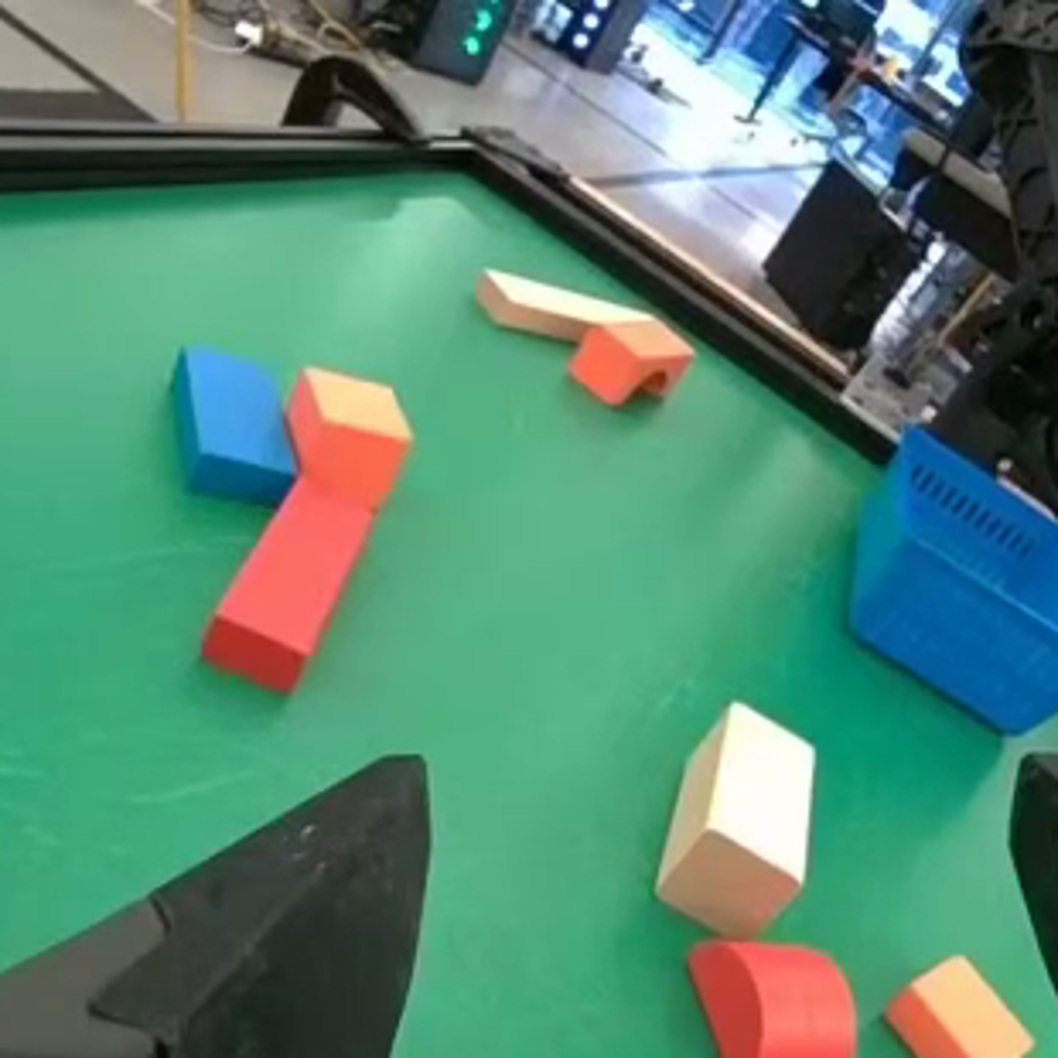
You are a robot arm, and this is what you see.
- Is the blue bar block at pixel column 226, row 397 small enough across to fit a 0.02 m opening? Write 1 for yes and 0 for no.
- 0
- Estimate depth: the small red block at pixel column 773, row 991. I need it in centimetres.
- 26 cm.
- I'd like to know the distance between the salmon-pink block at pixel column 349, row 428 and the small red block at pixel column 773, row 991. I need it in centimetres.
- 20 cm.
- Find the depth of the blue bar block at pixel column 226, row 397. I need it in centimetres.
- 35 cm.
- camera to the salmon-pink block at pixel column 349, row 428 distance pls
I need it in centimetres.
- 34 cm.
